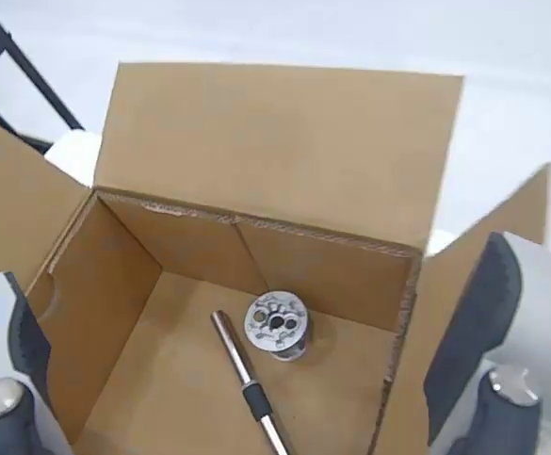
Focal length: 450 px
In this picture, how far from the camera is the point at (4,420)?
Depth: 74 mm.
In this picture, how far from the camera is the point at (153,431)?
Depth: 444 mm.
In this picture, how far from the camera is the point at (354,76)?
Depth: 334 mm.
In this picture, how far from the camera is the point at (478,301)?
Depth: 92 mm.
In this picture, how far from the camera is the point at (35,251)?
Depth: 386 mm.
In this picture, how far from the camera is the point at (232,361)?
Depth: 462 mm.
